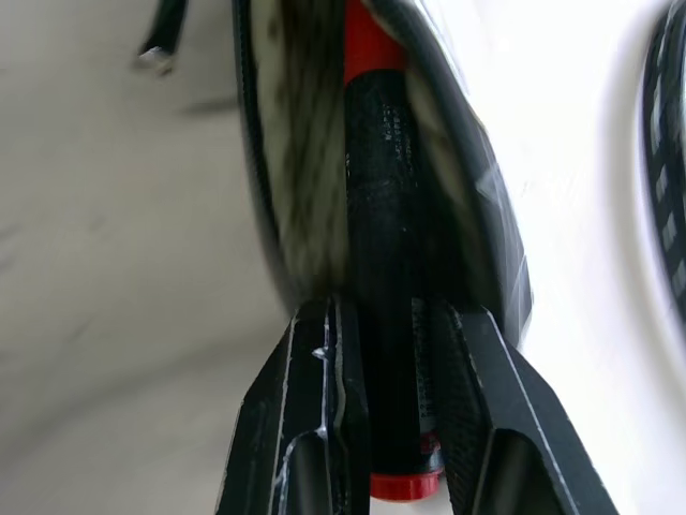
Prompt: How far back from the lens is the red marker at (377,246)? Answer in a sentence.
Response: That's 4 in.

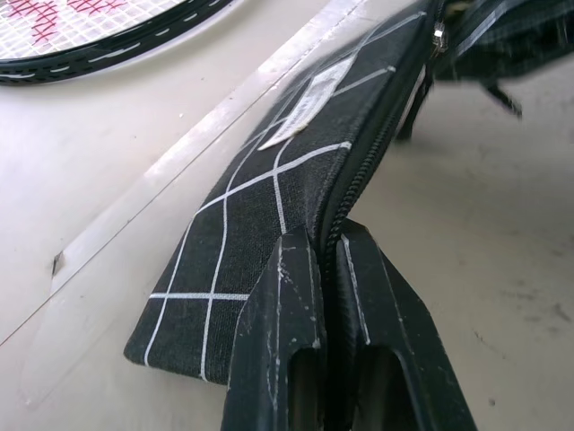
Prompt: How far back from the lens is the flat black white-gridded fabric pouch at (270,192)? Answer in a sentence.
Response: That's 5 in.

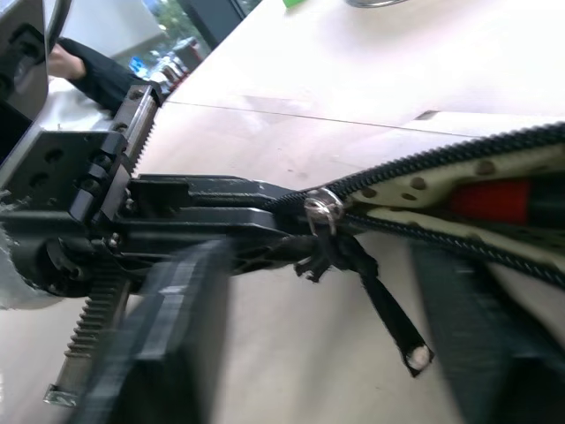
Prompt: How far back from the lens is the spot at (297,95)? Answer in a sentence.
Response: That's 13 in.

